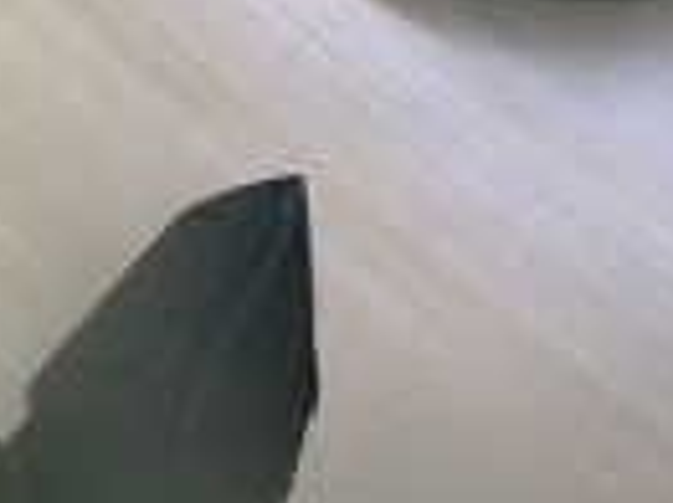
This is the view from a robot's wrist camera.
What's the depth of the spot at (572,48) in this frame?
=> Around 17.3 cm.
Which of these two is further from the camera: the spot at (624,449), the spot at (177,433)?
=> The spot at (624,449).
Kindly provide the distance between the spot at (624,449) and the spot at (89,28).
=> Around 10.9 cm.
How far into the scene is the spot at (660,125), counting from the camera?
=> Around 16.9 cm.
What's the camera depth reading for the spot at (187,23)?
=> Around 18.7 cm.
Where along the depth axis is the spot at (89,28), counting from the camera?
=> Around 19.1 cm.
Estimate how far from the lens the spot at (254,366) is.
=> Around 8.9 cm.
